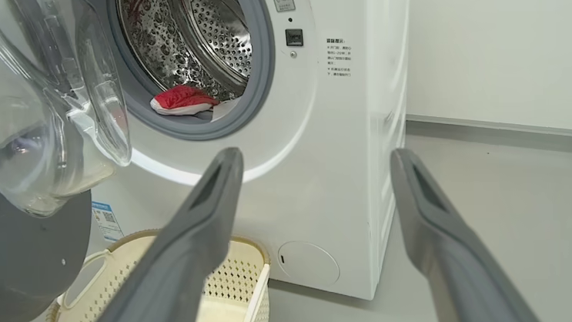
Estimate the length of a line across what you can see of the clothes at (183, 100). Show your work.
Physical size ≈ 10.3 cm
Opposite edges: (151, 100), (216, 100)
Size in pixels = 216 - 151 = 65 px
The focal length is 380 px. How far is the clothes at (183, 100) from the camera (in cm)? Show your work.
Depth = focal length * physical size / size in pixels = 380 * 10.3 / 65 = 60.2 cm
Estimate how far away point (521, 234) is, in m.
0.742
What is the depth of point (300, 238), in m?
0.590
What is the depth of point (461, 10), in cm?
86.4
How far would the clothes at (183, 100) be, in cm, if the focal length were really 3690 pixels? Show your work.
Depth = focal length * physical size / size in pixels = 3690 * 10.3 / 65 = 584.7 cm
